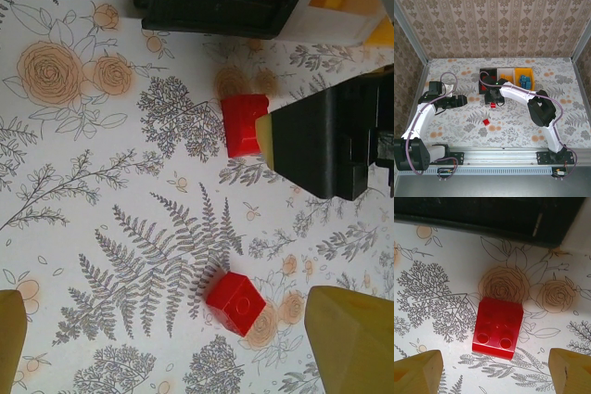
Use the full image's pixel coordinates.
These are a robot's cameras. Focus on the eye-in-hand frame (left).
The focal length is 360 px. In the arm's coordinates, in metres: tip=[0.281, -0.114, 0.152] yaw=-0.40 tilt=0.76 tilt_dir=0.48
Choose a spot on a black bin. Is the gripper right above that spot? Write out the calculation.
Black bin: at (229, 5)
Where the gripper would land: (40, 254)
Gap right in the picture ≈ 0.109 m
Gap up in the picture ≈ 0.161 m
Picture right, in the arm's axes = (cos(yaw), sin(yaw)) = (cos(-0.40), sin(-0.40)) = (0.921, -0.389)
Picture up, in the arm's axes = (-sin(yaw), cos(yaw)) = (0.389, 0.921)
Move = gap right × picture right + gap up × picture up = 0.109 × (0.921, -0.389) + 0.161 × (0.389, 0.921) = (0.163, 0.106) m
Target = tip + move = (0.281, -0.114) + (0.163, 0.106) = (0.444, -0.008) m
Distance to move = √(0.163² + 0.106²) = 0.194 m
Lined up (within 0.02 m)? 0.194 ≥ 0.02, so no
